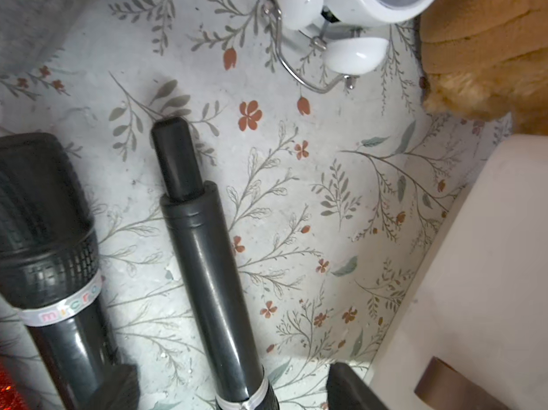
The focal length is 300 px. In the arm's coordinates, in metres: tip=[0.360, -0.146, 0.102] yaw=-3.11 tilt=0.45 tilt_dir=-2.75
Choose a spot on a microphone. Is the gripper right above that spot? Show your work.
Microphone: pixel (214, 287)
Where the gripper would land: (182, 268)
Offset right in the picture ≈ 0.015 m
Offset up in the picture ≈ -0.011 m
Picture right, in the arm's axes = (cos(yaw), sin(yaw)) = (cos(-3.11), sin(-3.11)) = (-1.000, -0.032)
Picture up, in the arm's axes = (-sin(yaw), cos(yaw)) = (0.032, -1.000)
Move = offset right × picture right + offset up × picture up = 0.015 × (-1.000, -0.032) + (-0.011) × (0.032, -1.000) = (-0.015, 0.011) m
New position = tip + move = (0.360, -0.146) + (-0.015, 0.011) = (0.345, -0.135) m
Length of the move = √((-0.015)² + 0.011²) = 0.019 m
Lined up (within 0.02 m)? 0.019 < 0.02, so yes
